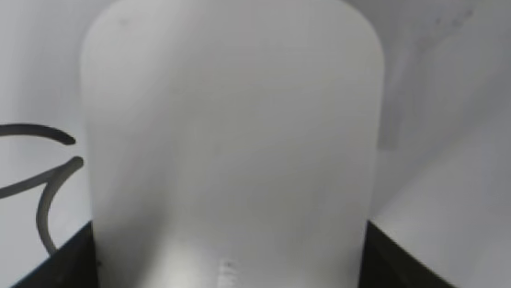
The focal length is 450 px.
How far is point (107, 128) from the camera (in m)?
0.093
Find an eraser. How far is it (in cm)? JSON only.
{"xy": [232, 181], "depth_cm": 9.5}
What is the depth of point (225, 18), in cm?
8.6
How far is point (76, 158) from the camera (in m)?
0.148
